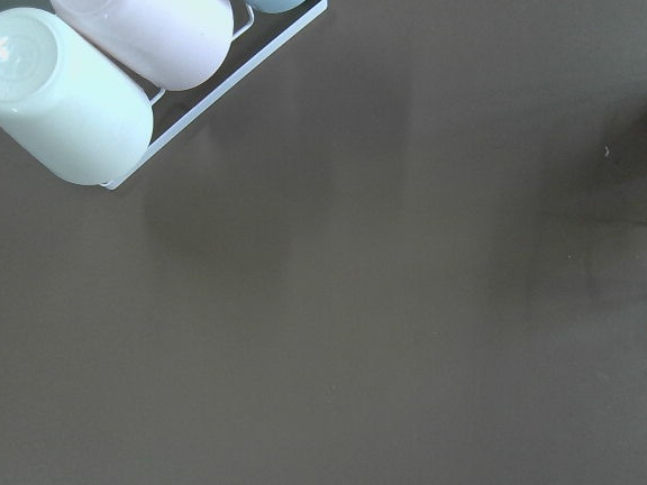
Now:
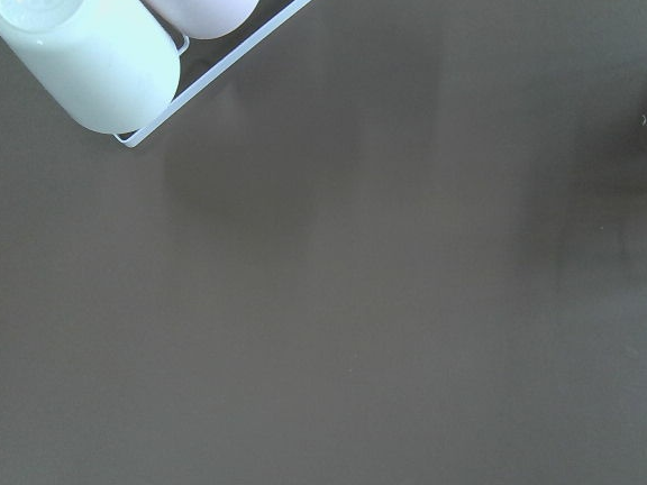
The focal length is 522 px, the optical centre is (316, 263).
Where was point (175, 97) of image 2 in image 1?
[151, 143]
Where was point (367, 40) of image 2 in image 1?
[338, 82]
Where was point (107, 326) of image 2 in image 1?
[91, 364]
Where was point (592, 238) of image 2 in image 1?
[560, 267]
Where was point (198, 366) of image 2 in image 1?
[180, 402]
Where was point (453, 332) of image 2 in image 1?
[428, 362]
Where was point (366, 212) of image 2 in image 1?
[341, 247]
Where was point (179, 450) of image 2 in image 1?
out of view
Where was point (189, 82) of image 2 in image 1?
[164, 128]
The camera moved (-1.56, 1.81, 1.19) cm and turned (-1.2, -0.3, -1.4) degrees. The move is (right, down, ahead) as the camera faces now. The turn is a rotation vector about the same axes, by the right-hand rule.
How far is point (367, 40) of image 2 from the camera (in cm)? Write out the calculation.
Same point in image 1: (338, 82)
Lens distortion: small
Corrected for the turn = (338, 82) rotated by (1.2, 0.3, 1.4) degrees = (345, 70)
Shift in y = 70 − 40 = 30 px
Pixels from centre = 70 − 263 = -193 px
Depth = (focal length × move down − pixels from centre × move ahead) ÷ shift = (522 × 1.81 − (-193) × 1.19) ÷ 30 = (944.82 − (-229.67)) ÷ 30 = 1174.49 ÷ 30 = 39.1 cm
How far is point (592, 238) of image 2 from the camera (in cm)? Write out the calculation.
Same point in image 1: (560, 267)
Lens distortion: small
Corrected for the turn = (560, 267) rotated by (1.2, 0.3, 1.4) degrees = (563, 262)
Shift in x = 563 − 592 = -29 px
Pixels from centre = 563 − 316 = 247 px
Depth = (focal length × move right − pixels from centre × move ahead) ÷ shift = (522 × (-1.56) − 247 × 1.19) ÷ (-29) = (-814.32 − 293.93) ÷ (-29) = -1108.25 ÷ (-29) = 38.2 cm
